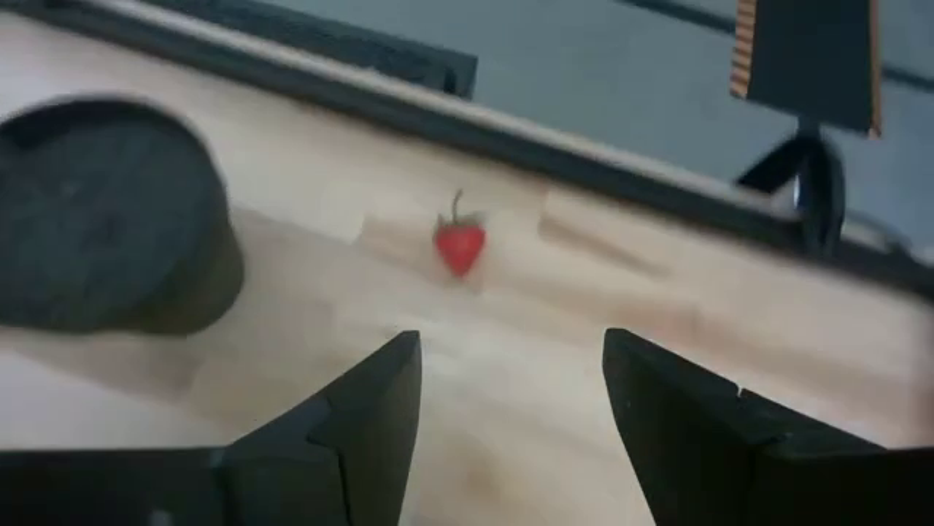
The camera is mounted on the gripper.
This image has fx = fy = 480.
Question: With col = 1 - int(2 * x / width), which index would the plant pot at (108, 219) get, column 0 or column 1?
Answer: column 1

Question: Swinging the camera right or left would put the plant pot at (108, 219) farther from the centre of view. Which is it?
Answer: right

